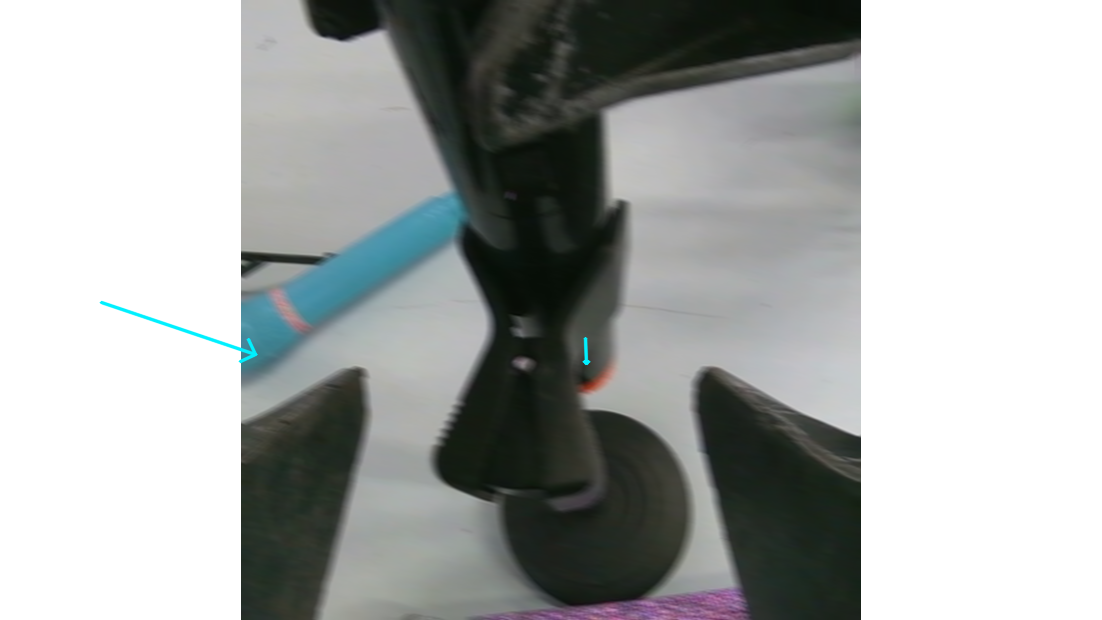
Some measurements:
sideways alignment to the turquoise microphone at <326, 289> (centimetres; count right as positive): -14.9
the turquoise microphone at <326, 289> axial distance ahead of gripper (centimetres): 18.7
